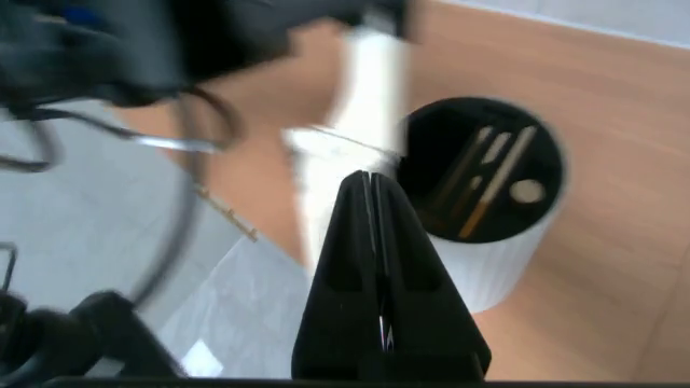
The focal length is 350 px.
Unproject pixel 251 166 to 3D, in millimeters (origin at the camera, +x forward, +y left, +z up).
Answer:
(649, 165, 49)

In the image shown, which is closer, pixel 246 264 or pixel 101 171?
pixel 101 171

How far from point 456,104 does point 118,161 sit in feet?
3.296

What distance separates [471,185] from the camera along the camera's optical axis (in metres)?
0.284

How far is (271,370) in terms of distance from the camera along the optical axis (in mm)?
1266

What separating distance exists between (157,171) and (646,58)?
119.7 centimetres

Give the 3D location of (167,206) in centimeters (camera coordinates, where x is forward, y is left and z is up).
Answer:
(118.0, 58.2, -4.4)

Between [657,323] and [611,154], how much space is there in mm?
226

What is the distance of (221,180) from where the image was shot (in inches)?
25.62

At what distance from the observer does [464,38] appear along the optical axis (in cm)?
69.1

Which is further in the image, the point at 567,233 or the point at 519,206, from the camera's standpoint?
the point at 567,233

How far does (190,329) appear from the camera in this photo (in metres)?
1.448

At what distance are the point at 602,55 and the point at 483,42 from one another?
19.4 centimetres

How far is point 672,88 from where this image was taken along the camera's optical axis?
511 mm

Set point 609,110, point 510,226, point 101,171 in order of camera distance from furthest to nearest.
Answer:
point 101,171, point 609,110, point 510,226

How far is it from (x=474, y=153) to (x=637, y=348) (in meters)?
0.280

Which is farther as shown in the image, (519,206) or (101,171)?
(101,171)

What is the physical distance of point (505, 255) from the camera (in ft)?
0.853

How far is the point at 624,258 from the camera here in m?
0.407

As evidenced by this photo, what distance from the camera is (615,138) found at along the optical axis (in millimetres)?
491

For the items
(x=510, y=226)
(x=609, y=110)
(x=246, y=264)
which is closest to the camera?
(x=510, y=226)

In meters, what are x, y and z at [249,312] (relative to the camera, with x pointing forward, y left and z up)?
(1.402, 0.366, -0.473)

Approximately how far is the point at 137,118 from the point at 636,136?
0.977 meters
